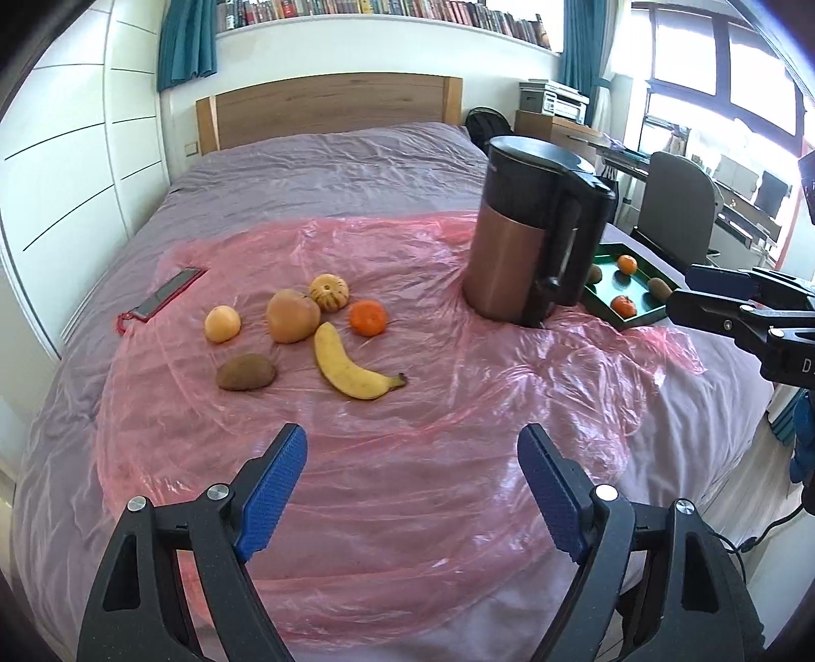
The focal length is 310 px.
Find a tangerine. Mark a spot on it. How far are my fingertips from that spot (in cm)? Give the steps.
Where the fingertips would meet: at (407, 425), depth ≈ 13.1 cm
Tangerine: at (367, 317), depth ≈ 37.3 cm
Forward = object depth - fingertip depth = 37.3 - 13.1 = 24.2 cm
Right of the fingertips ≈ -4.9 cm
Down from the fingertips ≈ -6.7 cm
Distance = √(forward² + right² + down²) = √(24.2² + (-4.9)² + (-6.7)²) = 25.6 cm
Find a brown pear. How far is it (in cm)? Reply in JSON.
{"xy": [293, 316], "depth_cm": 35.9}
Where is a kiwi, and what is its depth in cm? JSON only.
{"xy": [246, 372], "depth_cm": 31.0}
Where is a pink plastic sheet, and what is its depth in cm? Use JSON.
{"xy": [408, 459], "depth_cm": 25.3}
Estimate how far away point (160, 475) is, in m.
0.21
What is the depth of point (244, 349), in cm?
35.6
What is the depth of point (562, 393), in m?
0.31
